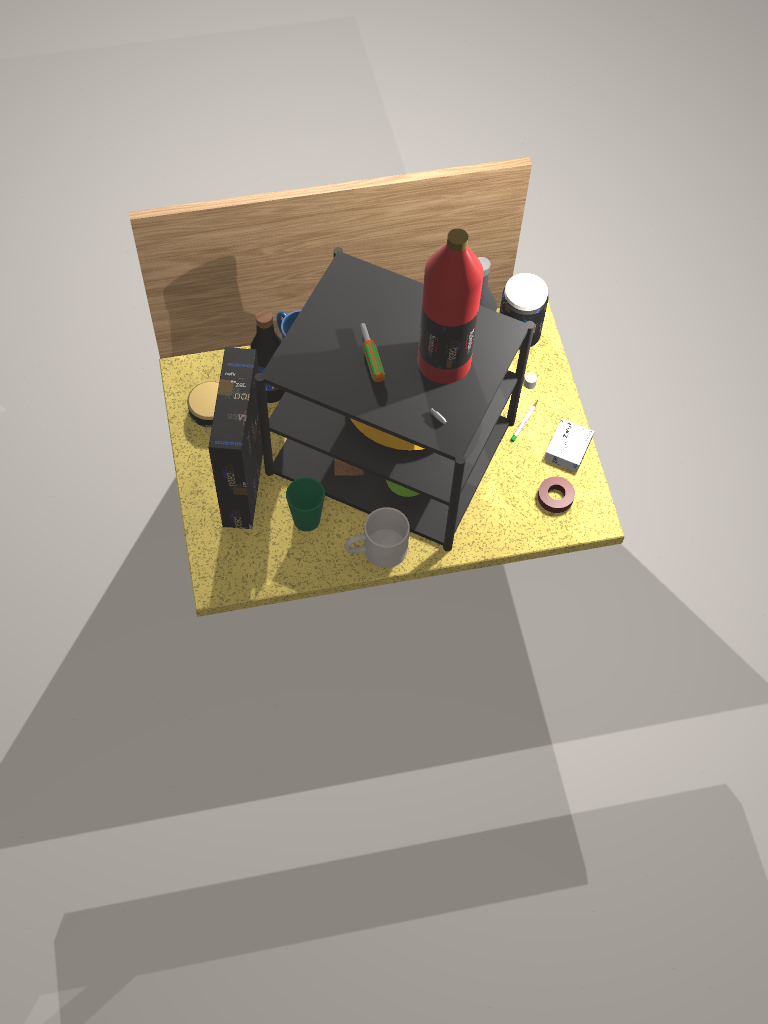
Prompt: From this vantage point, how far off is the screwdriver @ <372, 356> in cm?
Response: 214 cm

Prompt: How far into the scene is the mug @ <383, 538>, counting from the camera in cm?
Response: 235 cm

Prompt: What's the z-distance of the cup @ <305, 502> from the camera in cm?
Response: 236 cm

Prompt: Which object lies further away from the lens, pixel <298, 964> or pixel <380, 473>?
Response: pixel <298, 964>

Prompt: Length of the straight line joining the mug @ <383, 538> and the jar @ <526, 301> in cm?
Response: 52 cm

